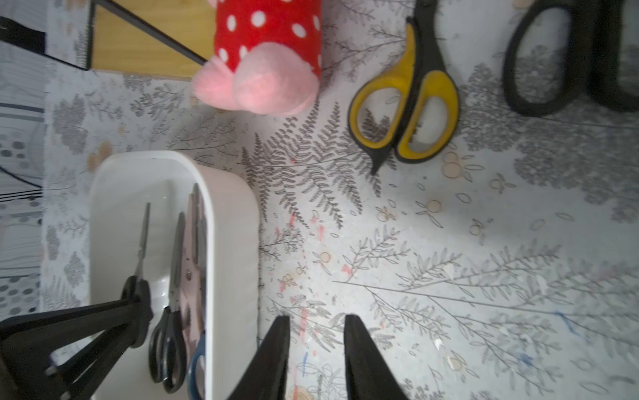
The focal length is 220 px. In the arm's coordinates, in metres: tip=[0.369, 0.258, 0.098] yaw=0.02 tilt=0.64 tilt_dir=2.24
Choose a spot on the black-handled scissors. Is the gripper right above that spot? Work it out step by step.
Black-handled scissors: pixel (167, 346)
Where the gripper would land: (362, 275)
Gap right in the image ≈ -0.200 m
Gap up in the image ≈ -0.089 m
Image right, in the arm's axes = (cos(yaw), sin(yaw)) = (cos(0.02), sin(0.02)) = (1.000, 0.020)
Image up, in the arm's axes = (-sin(yaw), cos(yaw)) = (-0.020, 1.000)
Move = gap right × image right + gap up × image up = -0.200 × (1.000, 0.020) + (-0.089) × (-0.020, 1.000) = (-0.198, -0.093) m
New position = tip + move = (0.369, 0.258) + (-0.198, -0.093) = (0.171, 0.165) m
Distance to move = √((-0.198)² + (-0.093)²) = 0.219 m
Lined up (within 0.02 m)? 0.219 ≥ 0.02, so no
